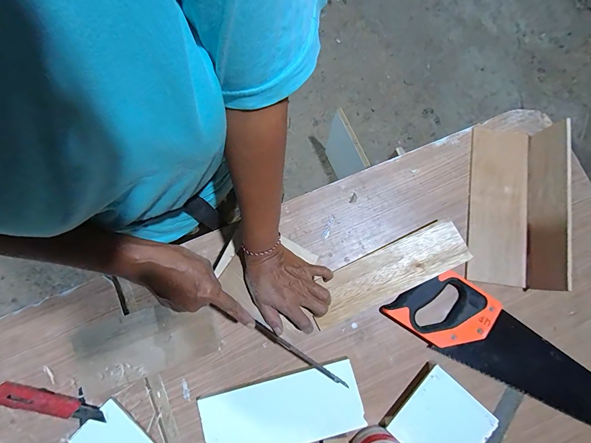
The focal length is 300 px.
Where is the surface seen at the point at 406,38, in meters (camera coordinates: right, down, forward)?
(0.530, -0.870, 1.444)

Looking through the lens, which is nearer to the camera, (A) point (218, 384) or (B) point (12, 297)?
(A) point (218, 384)

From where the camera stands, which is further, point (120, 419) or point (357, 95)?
point (357, 95)

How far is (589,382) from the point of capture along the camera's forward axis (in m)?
0.467

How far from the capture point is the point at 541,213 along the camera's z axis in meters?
0.475

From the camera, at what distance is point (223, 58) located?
19.8 centimetres

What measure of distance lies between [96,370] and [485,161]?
2.296 ft

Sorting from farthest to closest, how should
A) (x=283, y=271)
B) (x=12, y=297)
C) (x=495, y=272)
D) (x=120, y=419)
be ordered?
1. (x=12, y=297)
2. (x=495, y=272)
3. (x=120, y=419)
4. (x=283, y=271)

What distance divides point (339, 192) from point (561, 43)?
164.4 cm

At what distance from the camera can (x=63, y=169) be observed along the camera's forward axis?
19.5cm

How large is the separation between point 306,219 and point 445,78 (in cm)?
129.4

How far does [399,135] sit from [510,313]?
1.004 meters

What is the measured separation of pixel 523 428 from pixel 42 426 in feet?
2.384

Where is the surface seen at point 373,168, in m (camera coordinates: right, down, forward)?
(0.134, -0.091, 0.520)

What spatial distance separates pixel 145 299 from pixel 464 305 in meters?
0.500

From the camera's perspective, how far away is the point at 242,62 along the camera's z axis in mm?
205

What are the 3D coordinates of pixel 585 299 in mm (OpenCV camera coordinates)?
(473, 128, 495)

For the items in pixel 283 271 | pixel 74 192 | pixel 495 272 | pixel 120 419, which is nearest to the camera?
pixel 74 192

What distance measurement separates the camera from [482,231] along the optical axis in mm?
502

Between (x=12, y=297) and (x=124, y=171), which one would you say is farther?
(x=12, y=297)

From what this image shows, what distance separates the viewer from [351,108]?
1.382m

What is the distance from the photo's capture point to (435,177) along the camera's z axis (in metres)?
0.522

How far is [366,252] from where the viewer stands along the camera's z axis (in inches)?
19.54
